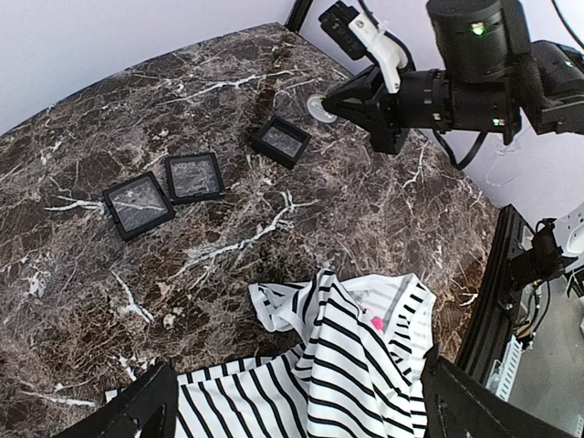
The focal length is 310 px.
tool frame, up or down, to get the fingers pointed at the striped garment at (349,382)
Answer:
Shift down.
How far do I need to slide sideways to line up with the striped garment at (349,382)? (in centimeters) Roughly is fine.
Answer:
5 cm to the right, more or less.
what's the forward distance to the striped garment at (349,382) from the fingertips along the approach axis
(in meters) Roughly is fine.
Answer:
Close to 0.11 m.
